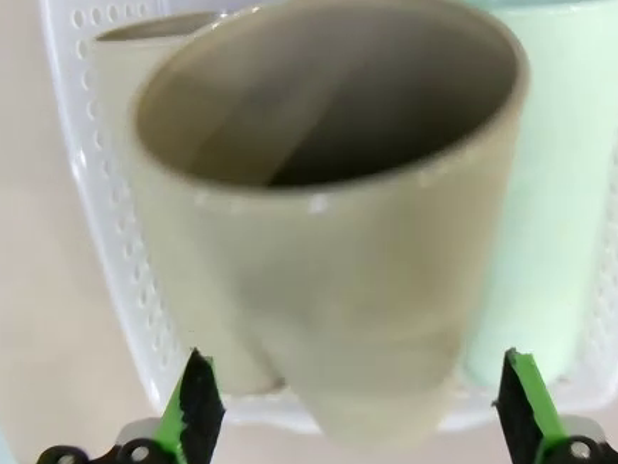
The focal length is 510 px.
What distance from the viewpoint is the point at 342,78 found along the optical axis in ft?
0.39

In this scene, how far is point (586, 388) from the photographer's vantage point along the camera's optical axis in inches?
7.66

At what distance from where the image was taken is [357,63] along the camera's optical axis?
11.7cm

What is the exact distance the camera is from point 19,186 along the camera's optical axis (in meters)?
0.29

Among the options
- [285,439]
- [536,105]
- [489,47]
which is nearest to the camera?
[489,47]

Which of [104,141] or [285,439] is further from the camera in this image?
[285,439]

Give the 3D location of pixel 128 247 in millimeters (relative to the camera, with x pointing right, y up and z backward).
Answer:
(-74, -7, -203)

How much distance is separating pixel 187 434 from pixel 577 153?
0.425 ft

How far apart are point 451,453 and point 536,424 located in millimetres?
226

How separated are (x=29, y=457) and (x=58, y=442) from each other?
0.06 metres

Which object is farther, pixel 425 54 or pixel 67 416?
pixel 67 416

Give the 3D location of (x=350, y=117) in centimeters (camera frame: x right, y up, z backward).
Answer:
(1.0, 2.9, -12.6)

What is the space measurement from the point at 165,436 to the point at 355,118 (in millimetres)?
87

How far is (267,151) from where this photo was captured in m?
0.13

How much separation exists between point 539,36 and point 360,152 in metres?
0.06

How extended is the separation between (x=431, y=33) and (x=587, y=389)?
171 millimetres

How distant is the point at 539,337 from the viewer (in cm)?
17.9

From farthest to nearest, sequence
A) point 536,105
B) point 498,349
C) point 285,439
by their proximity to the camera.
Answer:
point 285,439
point 498,349
point 536,105

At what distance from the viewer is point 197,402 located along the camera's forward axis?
116mm

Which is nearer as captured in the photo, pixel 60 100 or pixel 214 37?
pixel 214 37

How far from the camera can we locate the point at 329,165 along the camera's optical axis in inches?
5.28

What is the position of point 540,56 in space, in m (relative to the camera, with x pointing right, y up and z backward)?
(0.059, 0.045, -0.117)

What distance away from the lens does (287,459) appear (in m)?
0.32
